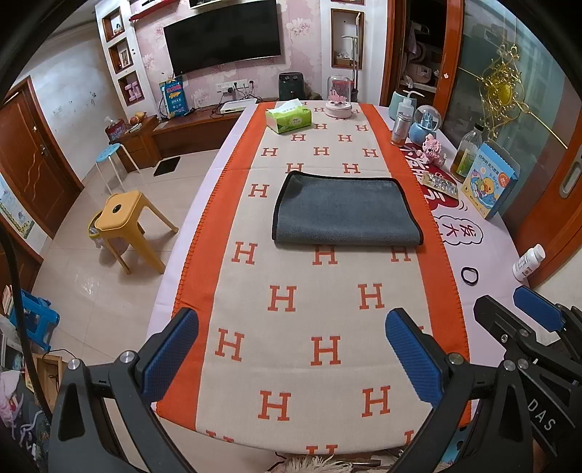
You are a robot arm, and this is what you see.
Question: Report the point-to-point distance between the snow globe at (x=426, y=122) and the green tissue pack at (x=288, y=118). In mm, please.
Answer: 472 millimeters.

Question: Between the yellow stool at (x=126, y=222) and the snow globe at (x=426, y=122), which is at greater depth?
Answer: The yellow stool.

Question: Which is the far one, the green tissue pack at (x=288, y=118) or pixel (x=369, y=200)?
Answer: The green tissue pack at (x=288, y=118).

Question: Camera distance of pixel (x=218, y=157) in mm?
Answer: 626 millimeters.

Question: What depth does the camera see pixel (x=119, y=283) at in mm?
Answer: 1246 millimeters.

Question: farther from camera: pixel (x=148, y=183) than pixel (x=195, y=298)? (Y/N)
Answer: Y.

Question: Please report the distance between the lens and pixel (x=239, y=257). In mm, please.
Answer: 416 millimeters.

